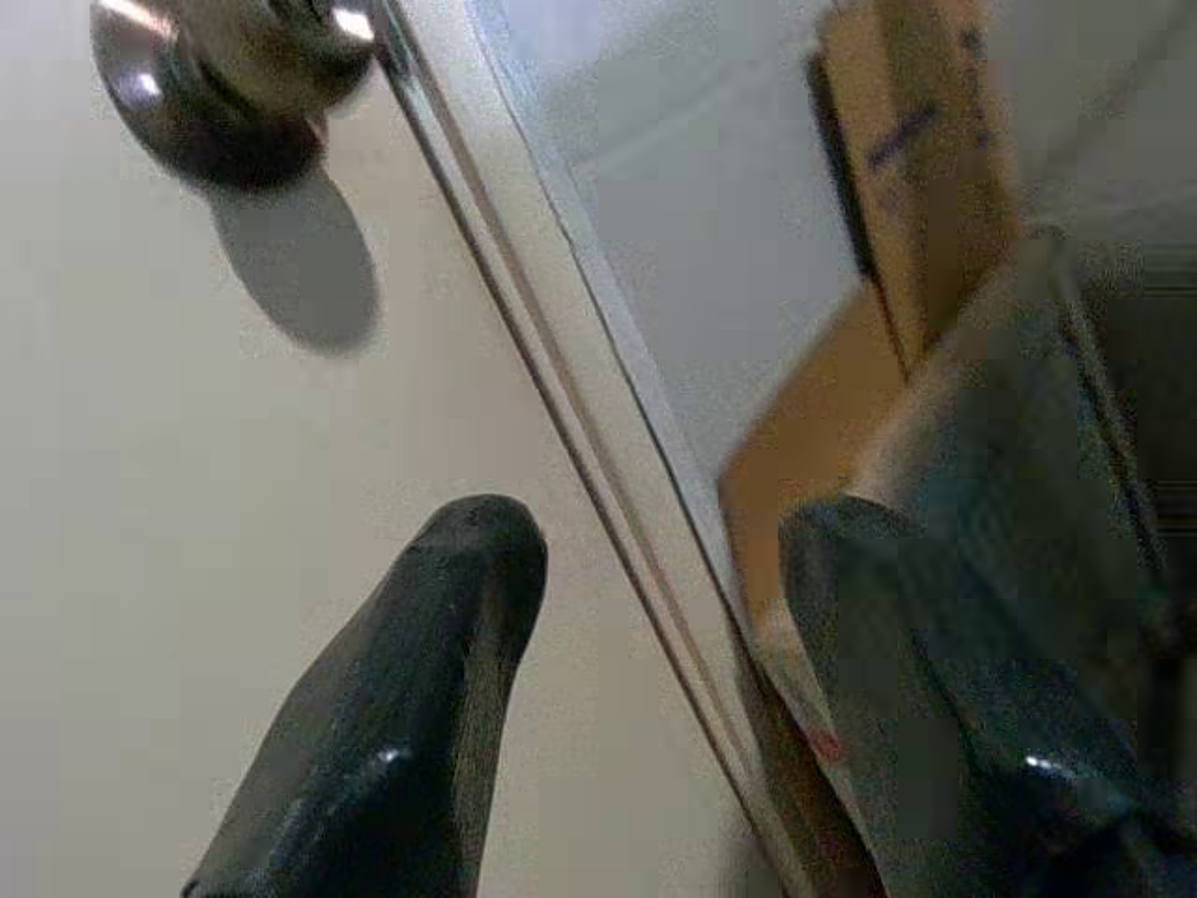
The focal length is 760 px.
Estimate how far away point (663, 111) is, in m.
0.429
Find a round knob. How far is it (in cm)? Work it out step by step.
Pixel: (234, 73)
Edge pixels: (111, 97), (346, 97)
Apparent span = 346 − 111 = 235 px
Physical span ≈ 7.2 cm
Depth = focal length × physical span / apparent span = 760 × 7.2 / 235 = 23.3 cm
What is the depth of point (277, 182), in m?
0.275
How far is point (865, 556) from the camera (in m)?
0.081
